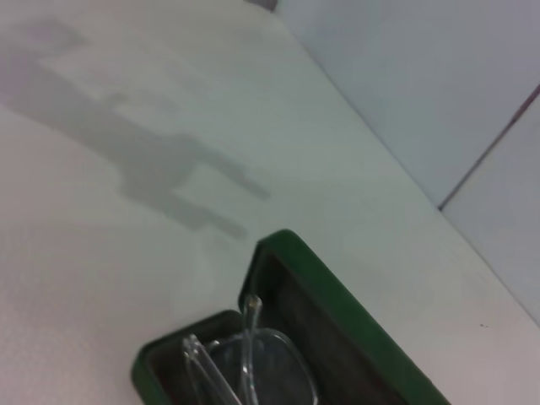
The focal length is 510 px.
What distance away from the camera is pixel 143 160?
0.376 m

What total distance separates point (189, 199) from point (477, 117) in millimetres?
289

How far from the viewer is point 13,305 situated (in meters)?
0.250

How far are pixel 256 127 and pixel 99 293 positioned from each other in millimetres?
257

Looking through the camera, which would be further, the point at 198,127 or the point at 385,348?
the point at 198,127

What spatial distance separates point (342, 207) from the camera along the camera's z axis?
0.451 m

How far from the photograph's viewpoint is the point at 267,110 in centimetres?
52.7

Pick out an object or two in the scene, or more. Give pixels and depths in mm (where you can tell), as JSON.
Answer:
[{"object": "transparent colourless plastic glasses", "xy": [254, 371]}, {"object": "case", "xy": [337, 305], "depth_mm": 223}]

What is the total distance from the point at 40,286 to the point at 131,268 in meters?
0.050

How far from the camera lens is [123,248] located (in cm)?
30.6

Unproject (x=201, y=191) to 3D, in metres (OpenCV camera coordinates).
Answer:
(-0.055, -0.010, 0.380)

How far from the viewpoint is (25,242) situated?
0.915 ft

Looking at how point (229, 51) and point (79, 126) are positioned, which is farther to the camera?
point (229, 51)

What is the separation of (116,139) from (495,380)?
32.8 centimetres

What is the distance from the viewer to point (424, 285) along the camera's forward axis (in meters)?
0.419

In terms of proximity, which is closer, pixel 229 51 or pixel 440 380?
pixel 440 380

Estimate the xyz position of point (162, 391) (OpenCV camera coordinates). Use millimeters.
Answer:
(-51, 84, 231)

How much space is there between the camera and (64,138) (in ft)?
1.165
